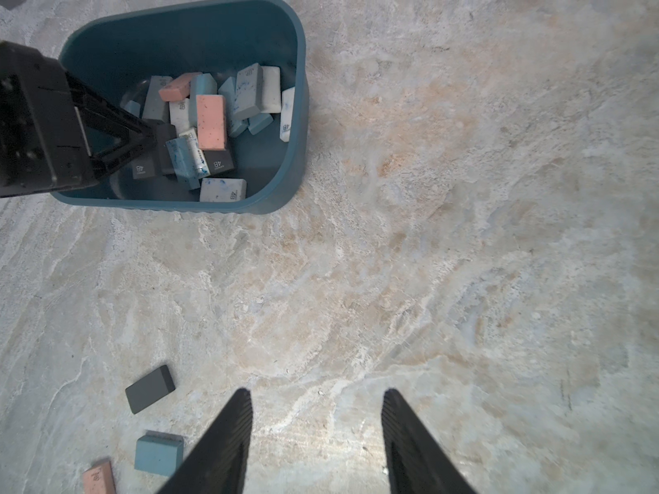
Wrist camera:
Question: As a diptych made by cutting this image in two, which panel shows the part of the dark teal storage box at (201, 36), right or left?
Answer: left

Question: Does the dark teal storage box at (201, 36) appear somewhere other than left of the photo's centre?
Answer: no

